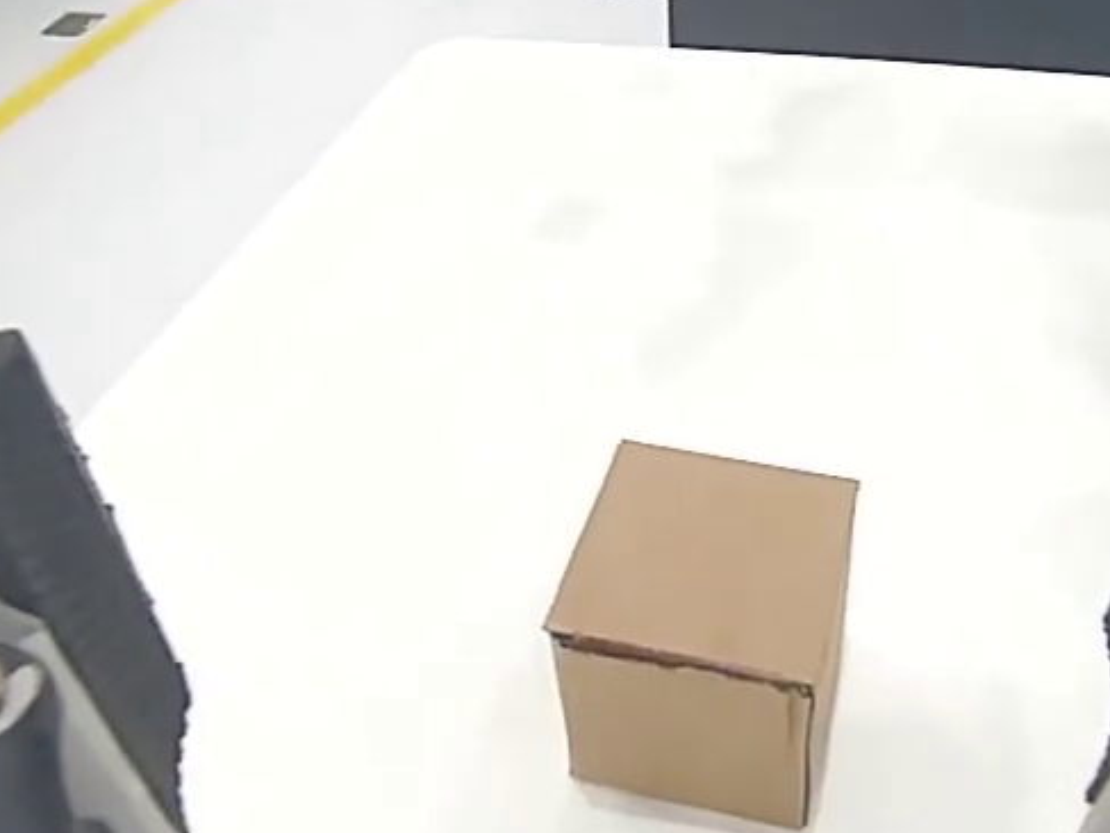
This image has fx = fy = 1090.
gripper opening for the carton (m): 0.084
